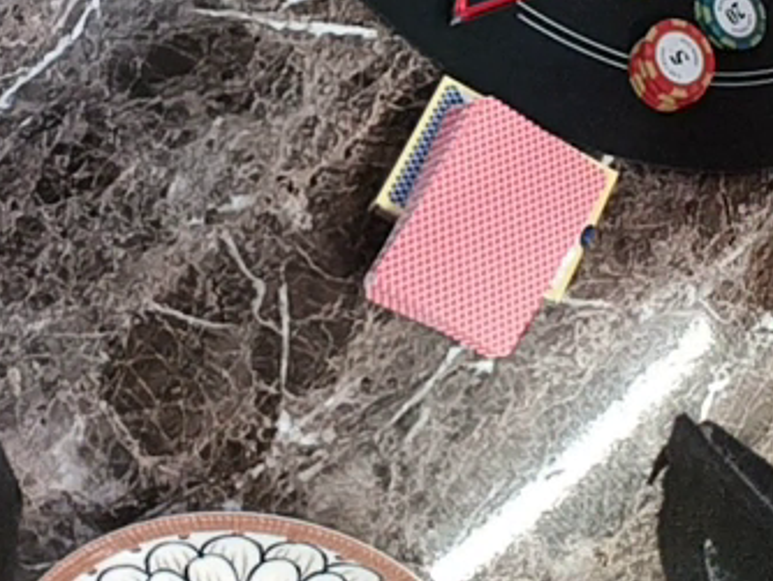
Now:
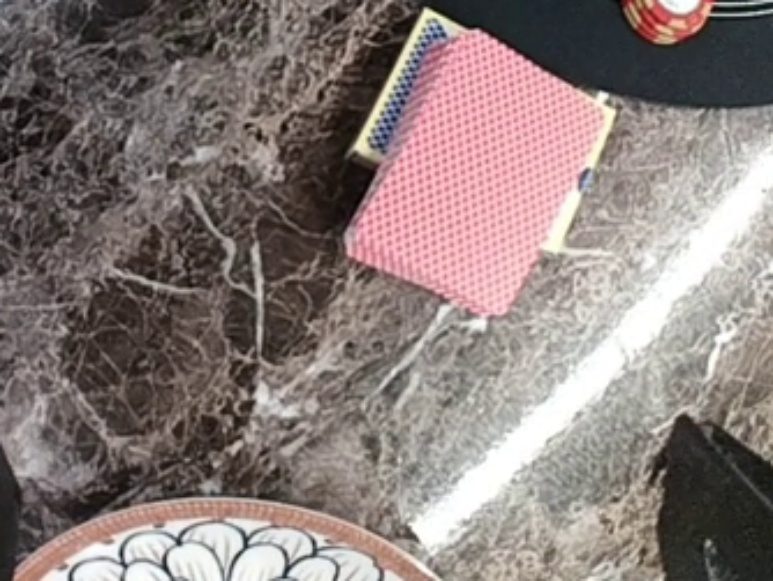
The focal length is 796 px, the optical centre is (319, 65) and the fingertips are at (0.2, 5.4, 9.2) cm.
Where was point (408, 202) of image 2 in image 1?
[423, 251]
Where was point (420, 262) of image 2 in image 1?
[431, 306]
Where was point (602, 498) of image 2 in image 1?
[597, 533]
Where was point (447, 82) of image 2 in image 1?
[462, 143]
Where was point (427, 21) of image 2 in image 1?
[446, 88]
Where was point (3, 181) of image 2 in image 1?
[54, 220]
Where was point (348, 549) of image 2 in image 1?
[356, 566]
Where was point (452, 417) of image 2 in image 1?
[458, 451]
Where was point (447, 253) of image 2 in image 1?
[457, 298]
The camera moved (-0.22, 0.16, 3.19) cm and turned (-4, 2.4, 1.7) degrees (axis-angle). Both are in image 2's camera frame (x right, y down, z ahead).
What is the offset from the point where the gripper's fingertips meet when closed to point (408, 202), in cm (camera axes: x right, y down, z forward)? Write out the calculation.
In image 1: (423, 251)
Lens distortion: small
Corrected for the turn = (423, 251) rotated by (4, -2.4, -1.7) degrees = (393, 190)
Disparity in x = 393 − 408 = -15 px
Pixels from centre = 393 − 319 = 74 px
Depth = (focal length × move right − pixels from centre × move ahead) / disparity = (796 × (-0.22) − 74 × 3.19) / (-15) = (-175.12 − 236.06) / (-15) = -411.18 / (-15) = 27.4 cm
Right of the camera = (x − centre x) × depth / focal length = (408 − 319) × 27.4 / 796 = 3.1 cm
Down from the camera = (y − centre y) × depth / focal length = (202 − 65) × 27.4 / 796 = 4.7 cm
Offset = (right, down, depth) − fingertips = (3.1, 4.7, 27.4) − (0.2, 5.4, 9.2) = (2.9, -0.7, 18.2) cm
Between the fingers? no
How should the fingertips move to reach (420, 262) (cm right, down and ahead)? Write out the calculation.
In image 1: (431, 306)
Lens distortion: too large to triangulate
Depth by eye ≈ 27.3 cm
Right of the camera = (x − centre x) × depth / focal length = (420 − 319) × 27.3 / 796 = 3.5 cm
Down from the camera = (y − centre y) × depth / focal length = (262 − 65) × 27.3 / 796 = 6.8 cm
Offset = (right, down, depth) − fingertips = (3.5, 6.8, 27.3) − (0.2, 5.4, 9.2) = (3.3, 1.4, 18.1) cm
Between the fingers? no
